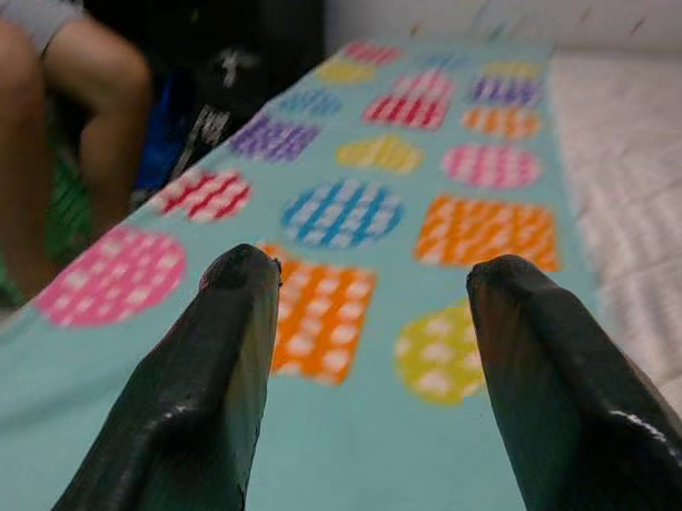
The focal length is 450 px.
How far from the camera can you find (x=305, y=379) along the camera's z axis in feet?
1.04

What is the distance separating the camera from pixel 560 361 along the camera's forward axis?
0.06m

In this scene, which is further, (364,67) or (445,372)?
(364,67)

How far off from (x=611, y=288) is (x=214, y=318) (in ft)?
1.40

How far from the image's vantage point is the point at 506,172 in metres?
0.59

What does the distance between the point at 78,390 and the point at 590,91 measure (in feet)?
3.13

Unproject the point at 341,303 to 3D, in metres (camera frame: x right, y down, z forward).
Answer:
(0.000, 0.042, 0.385)

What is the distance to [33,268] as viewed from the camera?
84.3cm

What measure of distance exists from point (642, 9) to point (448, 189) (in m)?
0.90

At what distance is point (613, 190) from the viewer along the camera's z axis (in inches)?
21.92

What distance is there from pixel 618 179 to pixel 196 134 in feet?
3.00

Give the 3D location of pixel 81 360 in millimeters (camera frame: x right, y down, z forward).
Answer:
(-194, 79, 336)

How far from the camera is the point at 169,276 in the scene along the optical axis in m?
0.42

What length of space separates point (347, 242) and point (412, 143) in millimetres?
274

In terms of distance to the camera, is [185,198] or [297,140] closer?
[185,198]

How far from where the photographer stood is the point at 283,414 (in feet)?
0.97

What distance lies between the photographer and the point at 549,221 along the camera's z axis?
495 millimetres

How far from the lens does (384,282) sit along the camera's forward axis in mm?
410

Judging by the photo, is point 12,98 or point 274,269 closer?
point 274,269

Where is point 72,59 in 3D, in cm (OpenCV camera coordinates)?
(-48.5, -35.5, 80.8)

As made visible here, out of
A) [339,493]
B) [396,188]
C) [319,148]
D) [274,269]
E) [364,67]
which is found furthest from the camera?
[364,67]

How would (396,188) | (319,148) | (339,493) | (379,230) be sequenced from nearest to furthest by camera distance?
(339,493) < (379,230) < (396,188) < (319,148)

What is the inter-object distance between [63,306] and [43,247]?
55.1 centimetres
